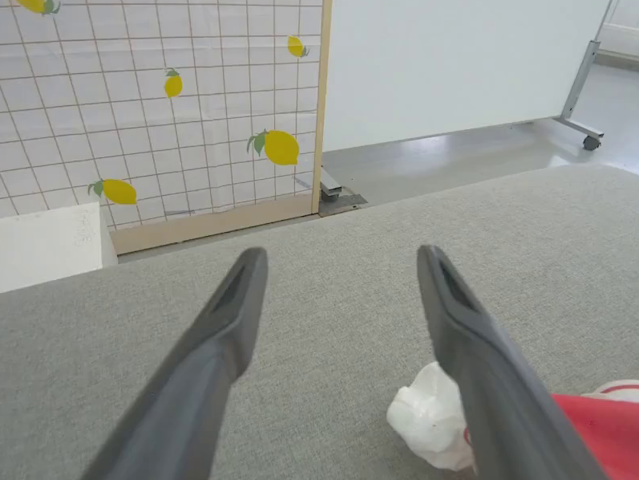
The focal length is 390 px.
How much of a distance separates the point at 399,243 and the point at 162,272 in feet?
0.694

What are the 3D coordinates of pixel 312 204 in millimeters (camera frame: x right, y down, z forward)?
(-19, -93, 1015)

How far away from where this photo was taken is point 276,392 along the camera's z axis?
241mm

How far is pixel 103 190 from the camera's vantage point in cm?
76.1

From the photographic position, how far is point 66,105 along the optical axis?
2.126 feet

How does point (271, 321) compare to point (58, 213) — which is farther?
point (58, 213)

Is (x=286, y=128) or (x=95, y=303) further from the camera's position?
(x=286, y=128)

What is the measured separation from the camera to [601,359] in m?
0.276

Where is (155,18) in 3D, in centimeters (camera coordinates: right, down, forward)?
(-26.6, -36.0, 63.0)

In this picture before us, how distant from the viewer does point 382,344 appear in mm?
273

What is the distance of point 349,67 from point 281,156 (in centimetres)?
33.8

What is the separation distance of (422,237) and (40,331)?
0.320 metres

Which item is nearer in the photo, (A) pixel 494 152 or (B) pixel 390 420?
(B) pixel 390 420

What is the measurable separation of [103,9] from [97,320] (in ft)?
1.789

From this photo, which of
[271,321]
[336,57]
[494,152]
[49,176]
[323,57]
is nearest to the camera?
[271,321]

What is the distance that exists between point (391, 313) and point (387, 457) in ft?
0.349

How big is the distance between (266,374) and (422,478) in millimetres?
106

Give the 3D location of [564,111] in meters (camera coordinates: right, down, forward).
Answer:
(0.978, -0.515, 1.526)

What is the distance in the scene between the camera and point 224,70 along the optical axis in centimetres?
72.4

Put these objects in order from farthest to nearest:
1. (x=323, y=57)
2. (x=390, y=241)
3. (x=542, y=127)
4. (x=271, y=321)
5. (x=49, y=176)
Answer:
(x=542, y=127)
(x=323, y=57)
(x=49, y=176)
(x=390, y=241)
(x=271, y=321)

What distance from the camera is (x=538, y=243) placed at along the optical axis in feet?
1.264

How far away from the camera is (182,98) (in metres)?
0.723

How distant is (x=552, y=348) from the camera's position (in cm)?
28.0
